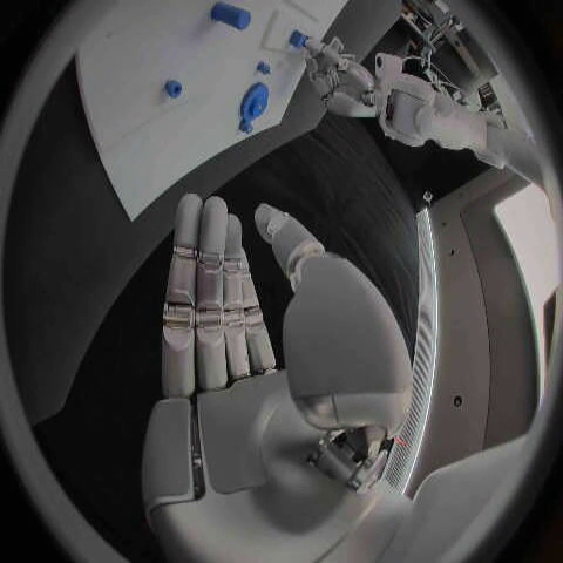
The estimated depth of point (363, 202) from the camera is 49.1in.
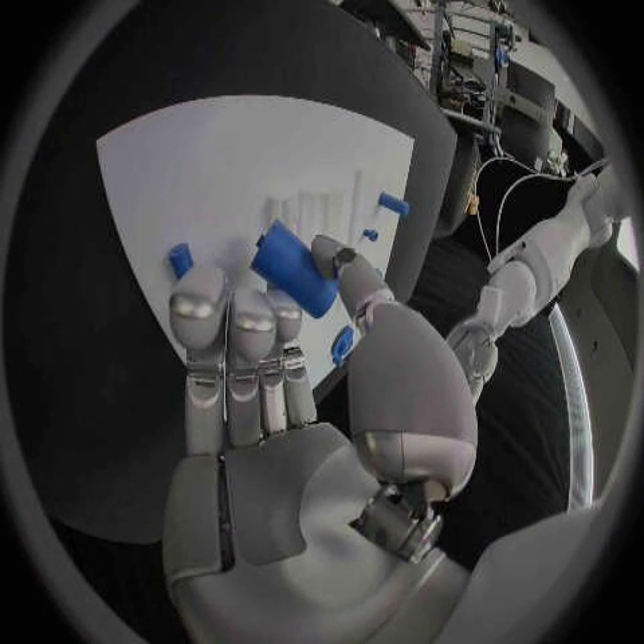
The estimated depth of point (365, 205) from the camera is 8.4in.
